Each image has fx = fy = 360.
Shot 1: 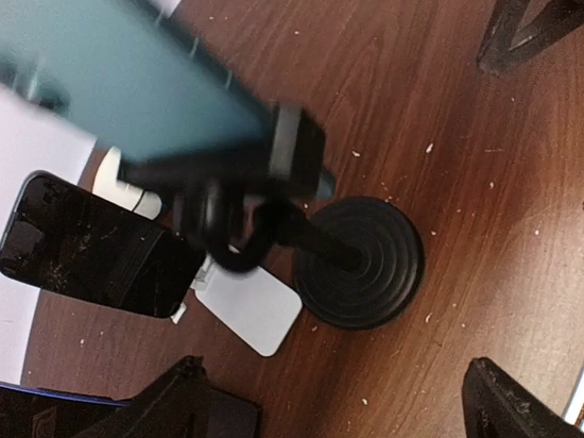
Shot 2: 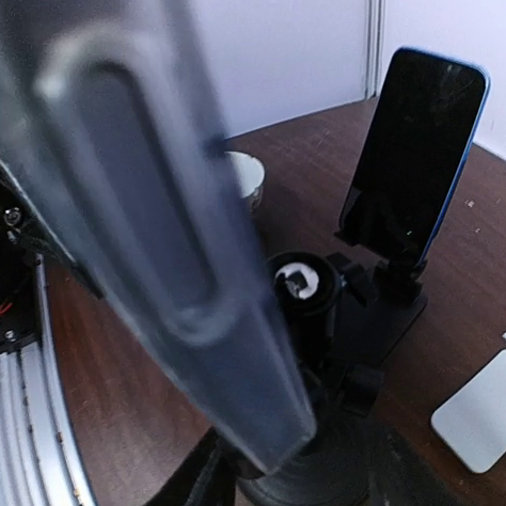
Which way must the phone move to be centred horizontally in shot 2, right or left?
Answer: Left
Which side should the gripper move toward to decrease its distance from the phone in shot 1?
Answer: Left
